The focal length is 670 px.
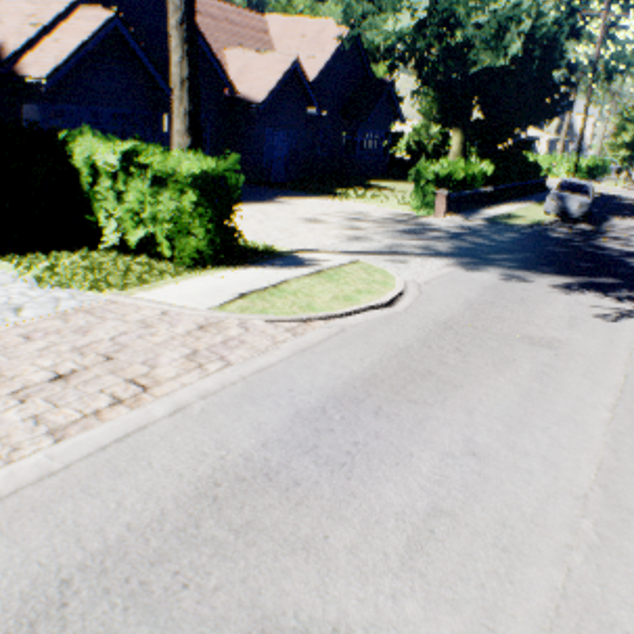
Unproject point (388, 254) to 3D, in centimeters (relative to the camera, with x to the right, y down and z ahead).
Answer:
(188, -157, 1684)

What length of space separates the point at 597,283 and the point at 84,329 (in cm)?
1187

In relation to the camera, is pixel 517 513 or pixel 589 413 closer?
pixel 517 513

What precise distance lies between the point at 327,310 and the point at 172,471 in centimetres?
553

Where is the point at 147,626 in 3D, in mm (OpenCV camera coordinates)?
(-1068, 2023, 4528)

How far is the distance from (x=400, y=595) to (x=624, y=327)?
30.5 ft

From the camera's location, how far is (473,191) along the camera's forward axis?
2766 cm

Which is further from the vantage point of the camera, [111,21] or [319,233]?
[111,21]

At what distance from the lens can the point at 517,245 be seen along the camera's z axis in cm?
2016

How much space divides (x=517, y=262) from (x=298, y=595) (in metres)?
14.3

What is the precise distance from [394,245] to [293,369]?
31.9ft

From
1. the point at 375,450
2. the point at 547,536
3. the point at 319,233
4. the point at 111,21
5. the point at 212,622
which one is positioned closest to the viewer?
the point at 212,622

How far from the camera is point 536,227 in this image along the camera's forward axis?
81.3 feet

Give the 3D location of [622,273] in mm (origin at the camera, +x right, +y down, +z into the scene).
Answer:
(8507, -1212, 17564)

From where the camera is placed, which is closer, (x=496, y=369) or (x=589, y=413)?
(x=589, y=413)

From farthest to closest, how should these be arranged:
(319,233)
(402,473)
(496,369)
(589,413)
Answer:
(319,233)
(496,369)
(589,413)
(402,473)

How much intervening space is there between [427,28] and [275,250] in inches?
690

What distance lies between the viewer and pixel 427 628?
179 inches

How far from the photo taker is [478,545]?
5.46 meters

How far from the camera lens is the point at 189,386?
825cm

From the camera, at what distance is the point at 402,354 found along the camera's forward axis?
32.4 feet

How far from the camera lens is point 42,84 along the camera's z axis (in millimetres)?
19259

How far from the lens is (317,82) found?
3433cm
